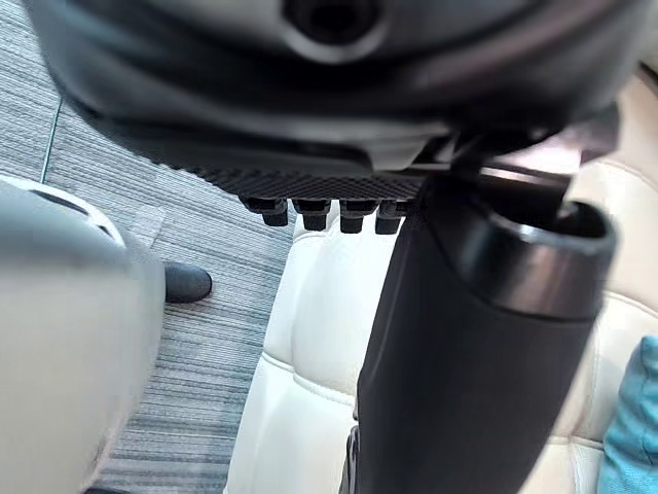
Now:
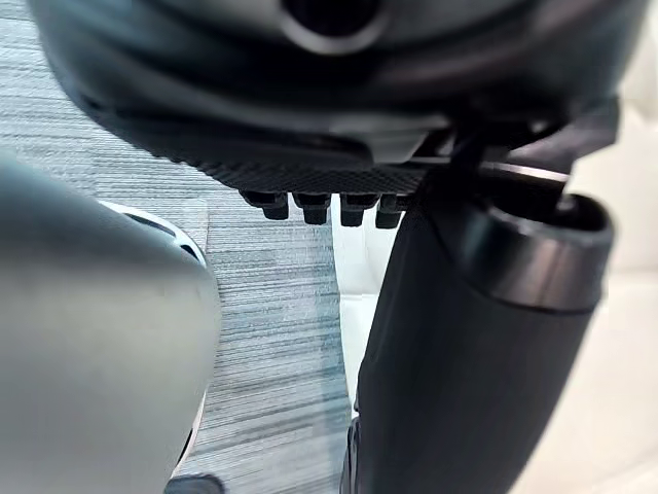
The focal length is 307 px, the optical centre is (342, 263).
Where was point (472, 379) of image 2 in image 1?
on the gripper
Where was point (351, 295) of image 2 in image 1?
[271, 357]
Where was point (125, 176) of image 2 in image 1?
[91, 162]
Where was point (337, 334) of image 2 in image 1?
[246, 391]
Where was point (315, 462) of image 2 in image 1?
out of view
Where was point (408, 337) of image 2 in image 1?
on the gripper
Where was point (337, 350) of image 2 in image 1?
[240, 408]
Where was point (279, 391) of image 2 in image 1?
[157, 436]
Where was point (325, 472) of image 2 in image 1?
out of view
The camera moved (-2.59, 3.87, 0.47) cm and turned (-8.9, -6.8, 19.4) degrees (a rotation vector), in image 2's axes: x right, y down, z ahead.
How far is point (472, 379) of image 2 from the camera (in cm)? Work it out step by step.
Same point in image 1: it moves with the camera, so can't triangulate
Depth: about 4.7 cm
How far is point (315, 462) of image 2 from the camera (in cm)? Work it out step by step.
Same point in image 1: out of view, so can't triangulate
Depth: about 61.2 cm
